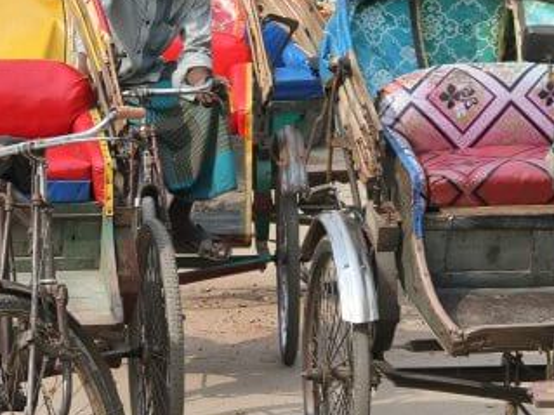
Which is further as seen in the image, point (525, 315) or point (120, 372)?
point (120, 372)

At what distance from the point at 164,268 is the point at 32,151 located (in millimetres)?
820

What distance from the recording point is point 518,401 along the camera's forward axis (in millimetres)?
6038

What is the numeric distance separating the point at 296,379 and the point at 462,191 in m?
1.91

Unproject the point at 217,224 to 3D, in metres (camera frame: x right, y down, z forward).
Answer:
(-0.23, 0.07, 8.51)

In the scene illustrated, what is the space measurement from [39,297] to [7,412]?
0.32 meters

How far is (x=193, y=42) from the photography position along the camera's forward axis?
311 inches

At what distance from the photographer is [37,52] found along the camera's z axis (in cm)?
821

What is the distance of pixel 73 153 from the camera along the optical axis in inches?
269

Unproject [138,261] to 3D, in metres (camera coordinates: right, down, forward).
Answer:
(-0.43, 0.16, 6.61)

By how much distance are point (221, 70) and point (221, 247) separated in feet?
4.68

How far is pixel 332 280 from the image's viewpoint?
21.2 ft

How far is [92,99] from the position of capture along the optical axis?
733 cm

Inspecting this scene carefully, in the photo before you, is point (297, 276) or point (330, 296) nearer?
point (330, 296)

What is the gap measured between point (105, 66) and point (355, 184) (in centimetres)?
92

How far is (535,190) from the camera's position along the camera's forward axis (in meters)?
6.60

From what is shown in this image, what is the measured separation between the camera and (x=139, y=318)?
6.66m

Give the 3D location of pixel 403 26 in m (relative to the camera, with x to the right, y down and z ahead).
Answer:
(0.47, -0.66, 7.90)

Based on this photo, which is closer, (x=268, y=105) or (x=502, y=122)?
(x=502, y=122)

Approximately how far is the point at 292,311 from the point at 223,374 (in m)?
0.37

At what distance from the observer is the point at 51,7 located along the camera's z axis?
8.21 metres
